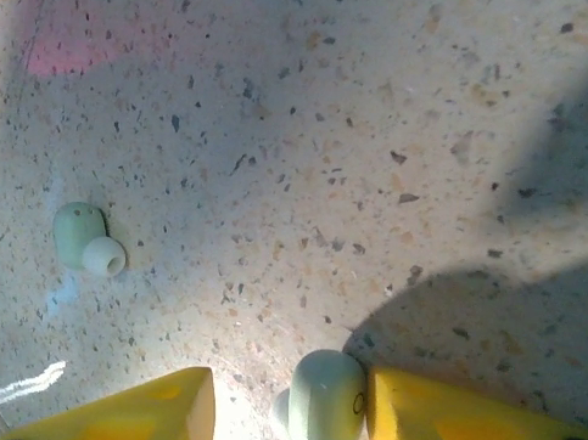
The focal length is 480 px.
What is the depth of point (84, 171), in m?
0.158
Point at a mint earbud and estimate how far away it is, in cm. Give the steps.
Pixel: (330, 405)
Edge pixels: (290, 385), (363, 421)
Apparent size = √((363 − 290)² + (421 − 385)²) = 81 px
Physical size ≈ 1.6 cm
Distance from the camera = focal length × physical size / apparent size = 480 × 1.6 / 81 = 9.5 cm
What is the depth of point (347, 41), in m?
0.090
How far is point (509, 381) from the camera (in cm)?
7.9
